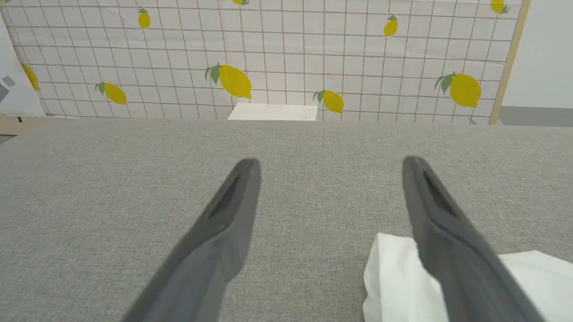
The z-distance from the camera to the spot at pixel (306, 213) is 29.3 cm.
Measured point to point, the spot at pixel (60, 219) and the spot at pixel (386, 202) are 26.3 cm apart.
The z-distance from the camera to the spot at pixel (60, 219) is 30.4 cm.
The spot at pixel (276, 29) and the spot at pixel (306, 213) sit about 64.4 cm from each other.
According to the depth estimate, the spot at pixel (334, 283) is 23.7 cm from the camera.
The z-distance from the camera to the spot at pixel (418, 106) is 88.9 cm.
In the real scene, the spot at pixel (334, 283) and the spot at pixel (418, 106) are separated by 75.0 cm, point to point.
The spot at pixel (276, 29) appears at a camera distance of 83.3 cm.
